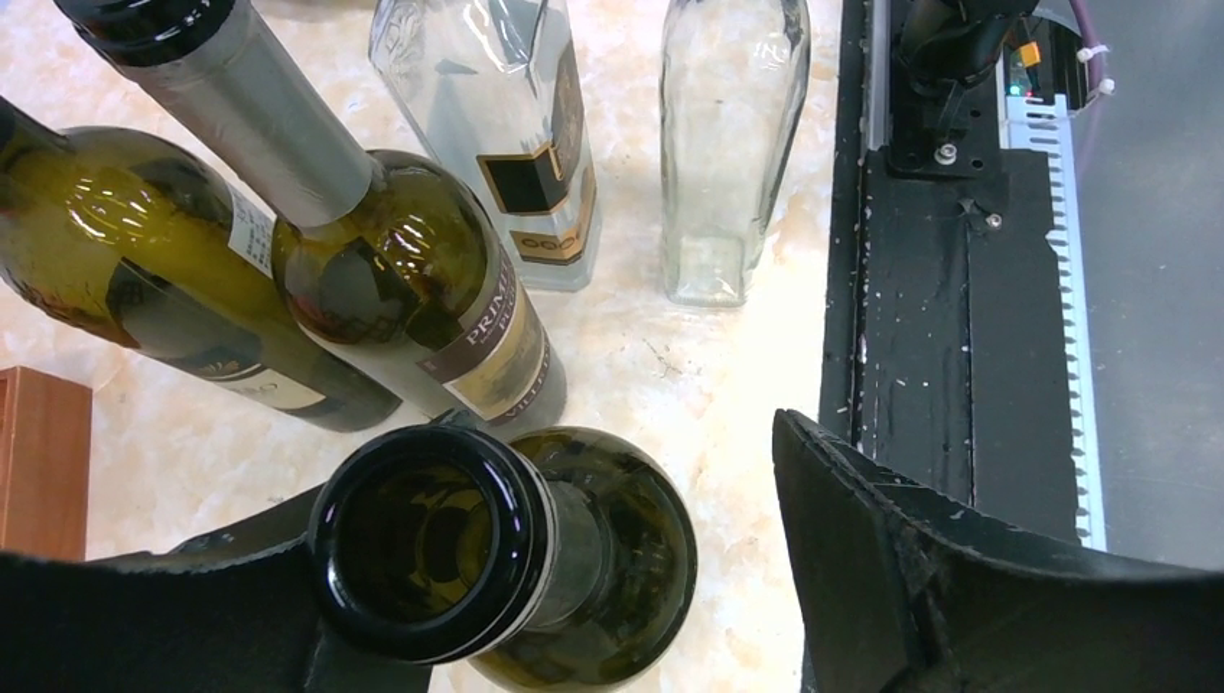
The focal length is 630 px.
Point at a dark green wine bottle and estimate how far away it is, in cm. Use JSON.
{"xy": [133, 238], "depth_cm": 20.0}
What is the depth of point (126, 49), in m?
0.109
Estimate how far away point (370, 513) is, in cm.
8.4
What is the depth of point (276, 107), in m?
0.134
